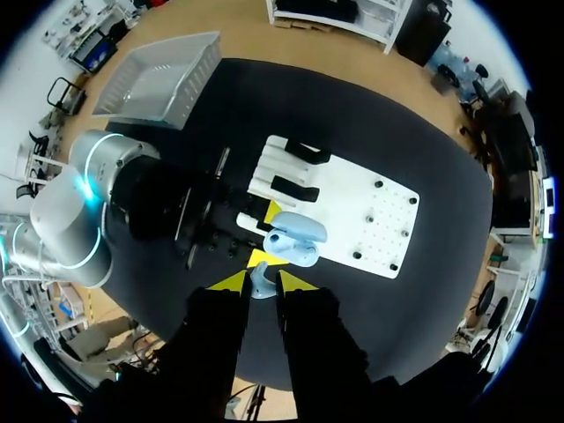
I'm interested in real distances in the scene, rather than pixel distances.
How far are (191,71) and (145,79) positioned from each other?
0.264m

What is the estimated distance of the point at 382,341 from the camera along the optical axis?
0.831 ft

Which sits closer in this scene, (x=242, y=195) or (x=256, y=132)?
(x=242, y=195)

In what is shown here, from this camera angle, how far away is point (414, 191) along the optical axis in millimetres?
270

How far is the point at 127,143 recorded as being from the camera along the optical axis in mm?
163

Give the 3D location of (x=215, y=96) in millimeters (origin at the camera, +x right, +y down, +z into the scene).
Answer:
(-110, -221, 319)

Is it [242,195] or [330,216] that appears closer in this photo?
[242,195]

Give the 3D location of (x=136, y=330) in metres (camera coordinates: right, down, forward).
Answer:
(-0.849, 0.794, 0.744)

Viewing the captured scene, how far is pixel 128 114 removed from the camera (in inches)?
13.72

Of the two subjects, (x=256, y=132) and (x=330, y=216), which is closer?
(x=330, y=216)

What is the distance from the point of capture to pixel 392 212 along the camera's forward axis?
0.881 ft

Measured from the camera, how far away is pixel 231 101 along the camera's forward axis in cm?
31.4

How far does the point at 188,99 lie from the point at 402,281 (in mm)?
530

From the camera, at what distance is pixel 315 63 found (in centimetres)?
108.6

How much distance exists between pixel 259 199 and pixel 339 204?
16.2 cm

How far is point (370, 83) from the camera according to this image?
1.031m

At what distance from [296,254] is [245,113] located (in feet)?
0.890
